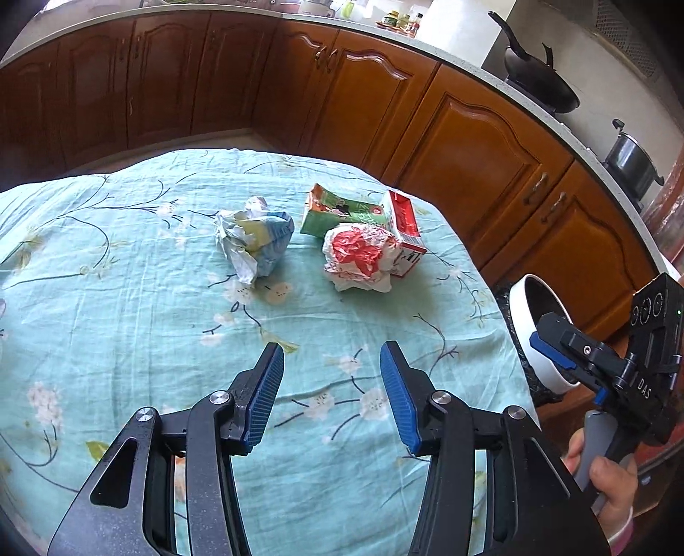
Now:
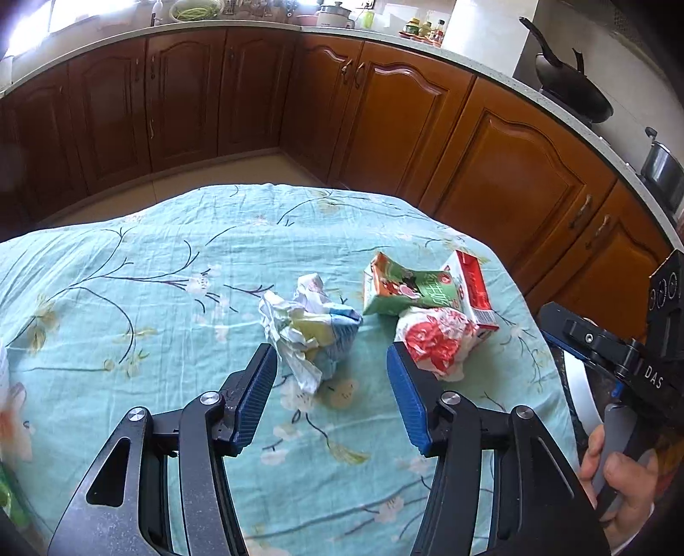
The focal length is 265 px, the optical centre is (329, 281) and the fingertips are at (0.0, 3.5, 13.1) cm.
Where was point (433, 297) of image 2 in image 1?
[361, 218]
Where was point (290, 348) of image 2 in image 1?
[233, 244]
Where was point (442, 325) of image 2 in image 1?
[364, 234]
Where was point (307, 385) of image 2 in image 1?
[245, 277]
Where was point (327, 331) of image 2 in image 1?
[264, 230]
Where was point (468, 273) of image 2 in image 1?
[398, 208]
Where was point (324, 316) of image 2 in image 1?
[261, 217]
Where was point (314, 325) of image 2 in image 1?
[253, 224]
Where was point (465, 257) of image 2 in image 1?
[398, 196]
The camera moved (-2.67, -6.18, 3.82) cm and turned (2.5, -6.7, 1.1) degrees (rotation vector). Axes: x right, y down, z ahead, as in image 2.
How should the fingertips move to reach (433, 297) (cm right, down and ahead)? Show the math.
In image 1: (361, 218)
Lens distortion: small
Without the rotation = (361, 218) rotated by (-2.5, 6.7, -1.1) degrees = (391, 228)
Parallax in y = 228 - 297 = -69 px
Pixels from centre = 228 - 281 = -53 px
Depth = (focal length × move down - pixels from centre × move ahead) / parallax = (265 × (-6.18) - (-53) × 3.82) / (-69) = (-1637.7 - (-202.46)) / (-69) = -1435.24 / (-69) = 20.8 cm
Right of the camera ≈ 8.7 cm
Down from the camera ≈ 1.3 cm
From the fingertips = (right, down, depth) - fingertips = (8.7, 1.3, 20.8) - (0.0, 3.5, 13.1) = (8.7, -2.2, 7.7) cm
Between the fingers? no
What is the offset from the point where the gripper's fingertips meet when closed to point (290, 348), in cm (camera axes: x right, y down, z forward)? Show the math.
In image 1: (233, 244)
Lens distortion: small
Without the rotation = (233, 244) rotated by (-2.5, 6.7, -1.1) degrees = (267, 258)
Parallax in y = 258 - 348 = -90 px
Pixels from centre = 258 - 281 = -23 px
Depth = (focal length × move down - pixels from centre × move ahead) / parallax = (265 × (-6.18) - (-23) × 3.82) / (-90) = (-1637.7 - (-87.86)) / (-90) = -1549.84 / (-90) = 17.2 cm
Right of the camera ≈ -2.6 cm
Down from the camera ≈ 4.5 cm
From the fingertips = (right, down, depth) - fingertips = (-2.6, 4.5, 17.2) - (0.0, 3.5, 13.1) = (-2.6, 1.0, 4.1) cm
Between the fingers? no
